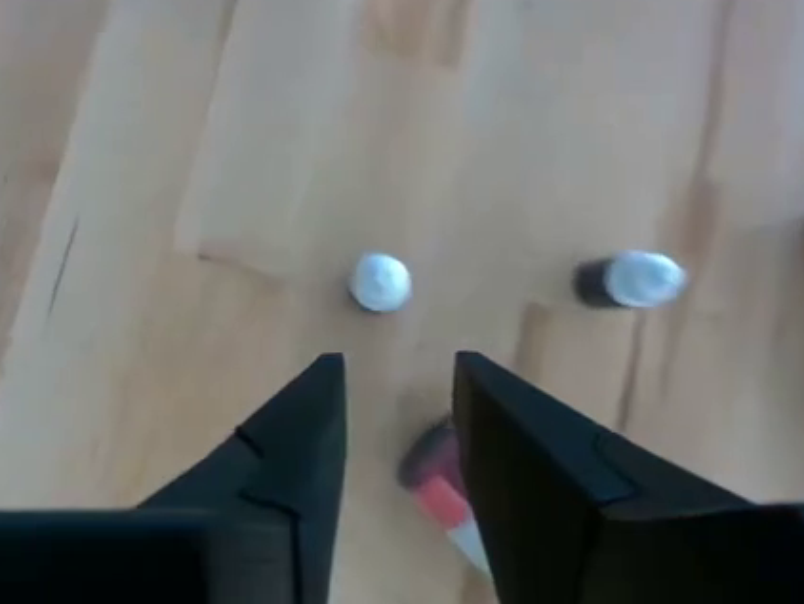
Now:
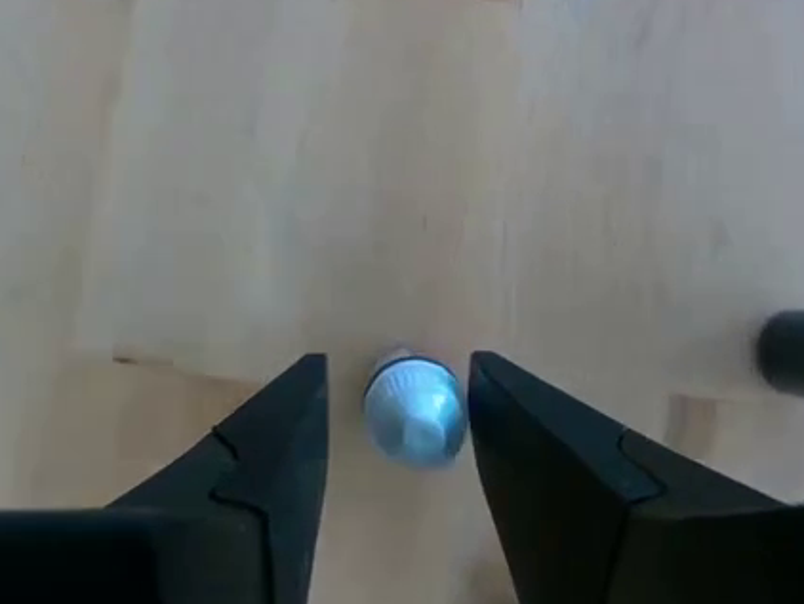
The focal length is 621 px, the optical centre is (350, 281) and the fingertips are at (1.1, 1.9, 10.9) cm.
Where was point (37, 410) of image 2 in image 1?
[147, 285]
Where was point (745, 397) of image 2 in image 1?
[567, 306]
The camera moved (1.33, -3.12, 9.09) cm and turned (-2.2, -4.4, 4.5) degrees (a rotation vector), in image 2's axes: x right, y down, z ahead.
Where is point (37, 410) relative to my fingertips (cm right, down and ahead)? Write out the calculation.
Match in image 1: (147, 285)
Lens distortion: small
Without the rotation = (147, 285) rotated by (2.2, 4.4, -4.5) degrees = (199, 275)
Shift in x = 199 - 37 = 162 px
Pixels from centre = 199 - 350 = -151 px
Depth = (focal length * move right - pixels from centre * move ahead) / shift = (621 * 1.33 - (-151) * 9.09) / 162 = (825.93 - (-1372.59)) / 162 = 2198.52 / 162 = 13.6 cm
Right of the camera = (x - centre x) * depth / focal length = (37 - 350) * 13.6 / 621 = -6.9 cm
Down from the camera = (y - centre y) * depth / focal length = (410 - 281) * 13.6 / 621 = 2.8 cm
From the fingertips = (right, down, depth) - fingertips = (-6.9, 2.8, 13.6) - (1.1, 1.9, 10.9) = (-8.0, 0.9, 2.7) cm
Would closing now pinch that exact spot? no
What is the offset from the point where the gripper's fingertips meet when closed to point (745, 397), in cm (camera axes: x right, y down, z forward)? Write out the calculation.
Match in image 1: (567, 306)
Lens distortion: small
Without the rotation = (567, 306) rotated by (2.2, 4.4, -4.5) degrees = (622, 263)
Shift in y = 263 - 397 = -134 px
Pixels from centre = 263 - 281 = -18 px
Depth = (focal length * move down - pixels from centre * move ahead) / shift = (621 * (-3.12) - (-18) * 9.09) / (-134) = (-1937.52 - (-163.62)) / (-134) = -1773.9 / (-134) = 13.2 cm
Right of the camera = (x - centre x) * depth / focal length = (745 - 350) * 13.2 / 621 = 8.4 cm
Down from the camera = (y - centre y) * depth / focal length = (397 - 281) * 13.2 / 621 = 2.5 cm
From the fingertips = (right, down, depth) - fingertips = (8.4, 2.5, 13.2) - (1.1, 1.9, 10.9) = (7.3, 0.6, 2.3) cm
Would closing now pinch that exact spot? no
